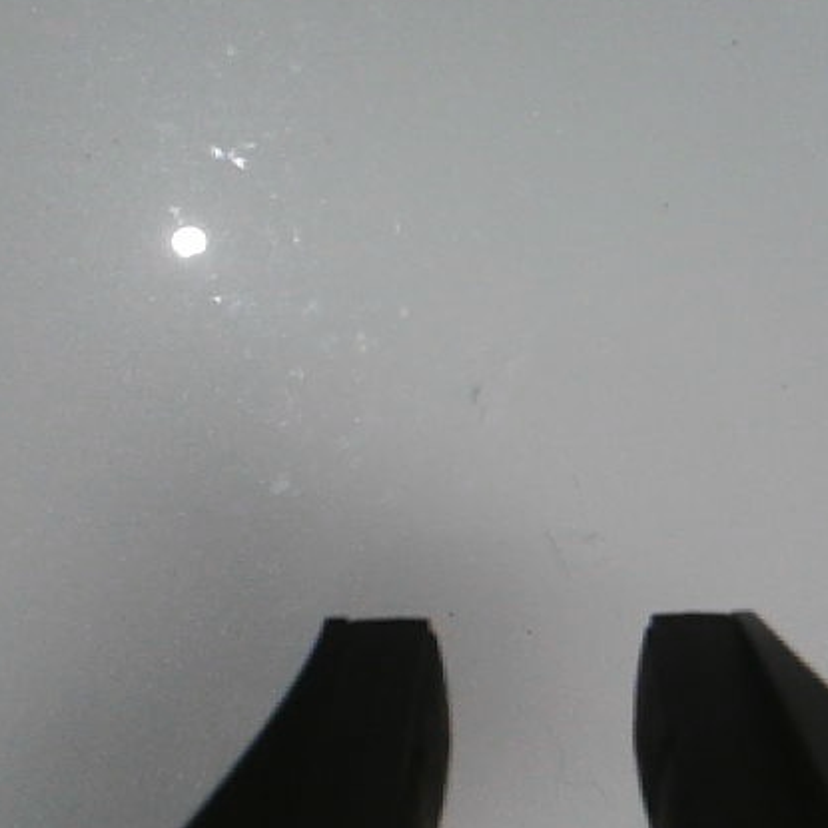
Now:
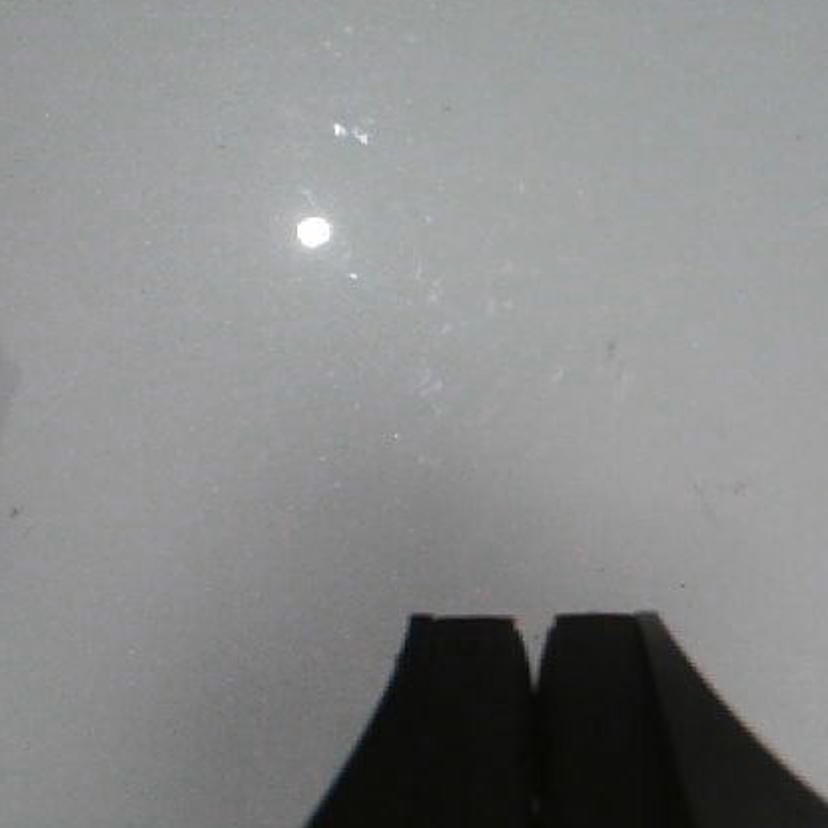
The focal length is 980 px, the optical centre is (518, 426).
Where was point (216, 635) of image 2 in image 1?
[36, 666]
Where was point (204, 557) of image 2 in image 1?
[30, 582]
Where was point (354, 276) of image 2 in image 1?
[218, 299]
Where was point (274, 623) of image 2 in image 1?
[101, 655]
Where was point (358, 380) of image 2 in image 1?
[214, 405]
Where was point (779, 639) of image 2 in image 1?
[620, 688]
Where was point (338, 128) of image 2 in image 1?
[213, 150]
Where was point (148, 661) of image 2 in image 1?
out of view
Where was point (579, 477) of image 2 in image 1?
[435, 518]
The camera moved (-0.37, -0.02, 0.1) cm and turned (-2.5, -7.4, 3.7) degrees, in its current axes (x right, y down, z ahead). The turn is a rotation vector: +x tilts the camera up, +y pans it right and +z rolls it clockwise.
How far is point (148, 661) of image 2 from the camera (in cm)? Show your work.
Same point in image 1: out of view, so can't triangulate
Depth by eye ≈ 30.2 cm
